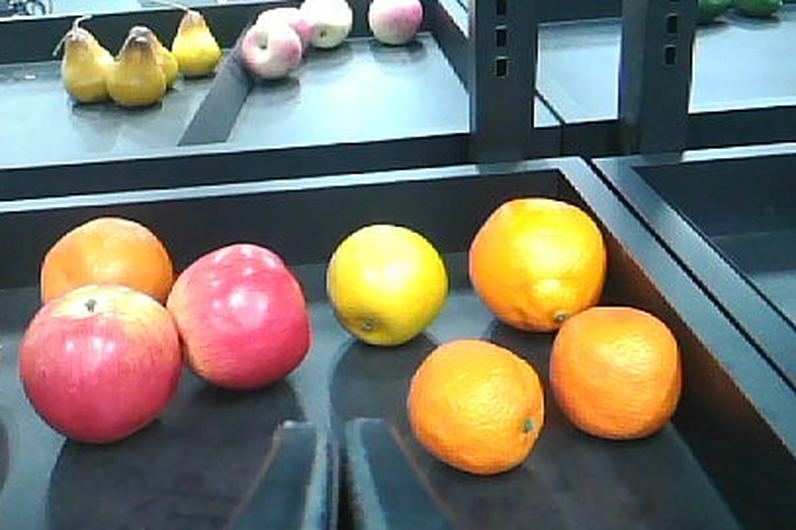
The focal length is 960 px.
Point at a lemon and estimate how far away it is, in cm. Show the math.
Position in the image: (386, 274)
Edge pixels: (343, 241), (427, 325)
Size in pixels = sqrt((427 - 343)^2 + (325 - 241)^2) = 119 px
True size: about 8.4 cm
Depth = focal length * true size / size in pixels = 960 * 8.4 / 119 = 67.8 cm
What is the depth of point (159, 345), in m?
0.598
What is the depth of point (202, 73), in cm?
141.9
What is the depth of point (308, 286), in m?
0.794
